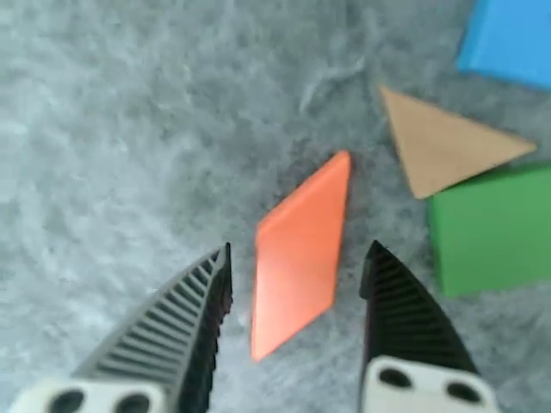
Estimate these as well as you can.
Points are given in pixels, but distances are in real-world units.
<question>Measure how far pixel column 405, row 212 and pixel column 129, row 290 are from each other. No need to be exact. Answer in a sentence.</question>
<answer>The real-world distance between pixel column 405, row 212 and pixel column 129, row 290 is approximately 10 cm.</answer>
<question>Pixel column 15, row 369 — depth? No need to be exact. Answer in a sentence.</question>
<answer>The distance from the camera to pixel column 15, row 369 is 16 cm.</answer>
<question>please estimate depth for pixel column 129, row 290
No need to be exact. Answer in a sentence.</question>
<answer>Along the camera's viewing axis, pixel column 129, row 290 is 15 cm out.</answer>
<question>pixel column 178, row 388 or pixel column 405, row 243 nearer to camera
Answer in a sentence.</question>
<answer>Weighing pixel column 178, row 388 against pixel column 405, row 243 for camera distance, the nearer is pixel column 178, row 388.</answer>
<question>Please report the distance between the lens and pixel column 194, row 72. No need to be exact. Answer in a sentence.</question>
<answer>Pixel column 194, row 72 appears at a camera distance of 12 cm.</answer>
<question>Work out how far pixel column 285, row 136 is from the camera's viewpoint. No need to be exact. Answer in a sentence.</question>
<answer>From the viewpoint of this photo, pixel column 285, row 136 is 13 cm away.</answer>
